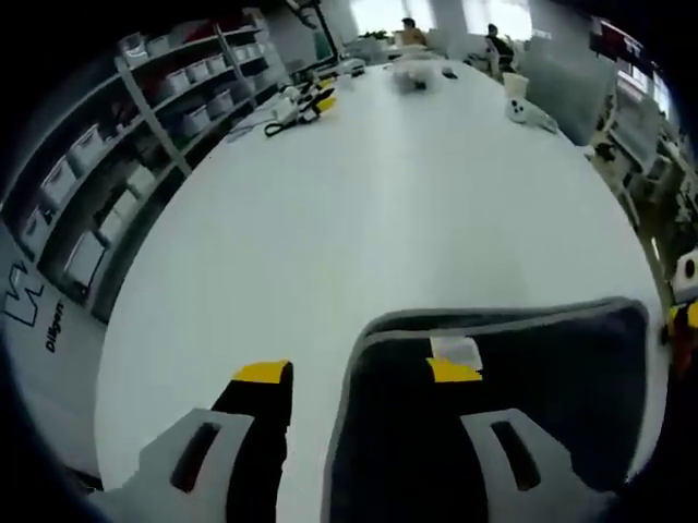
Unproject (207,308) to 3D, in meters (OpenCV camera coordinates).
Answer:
(-0.206, 0.069, 0.278)

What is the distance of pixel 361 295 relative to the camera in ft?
0.752

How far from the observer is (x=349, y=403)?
15.4 cm

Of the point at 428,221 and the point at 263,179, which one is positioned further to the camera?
the point at 263,179

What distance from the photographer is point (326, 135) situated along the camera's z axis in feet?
1.557

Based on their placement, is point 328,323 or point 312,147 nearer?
point 328,323

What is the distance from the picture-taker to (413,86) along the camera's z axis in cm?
55.1

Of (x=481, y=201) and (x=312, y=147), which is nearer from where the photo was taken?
(x=481, y=201)

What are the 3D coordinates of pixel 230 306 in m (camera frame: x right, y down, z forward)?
(-0.159, 0.060, 0.268)

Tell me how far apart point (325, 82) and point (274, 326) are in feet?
3.046

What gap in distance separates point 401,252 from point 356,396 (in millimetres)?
153

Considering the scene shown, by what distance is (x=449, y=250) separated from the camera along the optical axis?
23.1 cm

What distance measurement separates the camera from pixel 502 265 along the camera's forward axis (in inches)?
7.99

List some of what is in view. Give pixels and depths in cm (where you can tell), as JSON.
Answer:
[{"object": "dark folded towel", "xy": [568, 382]}, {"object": "white table", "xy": [361, 207], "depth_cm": 30.2}]

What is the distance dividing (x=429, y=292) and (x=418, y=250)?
0.051 m

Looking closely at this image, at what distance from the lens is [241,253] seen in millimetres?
319

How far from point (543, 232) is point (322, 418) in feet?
1.013

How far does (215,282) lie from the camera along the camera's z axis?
302mm
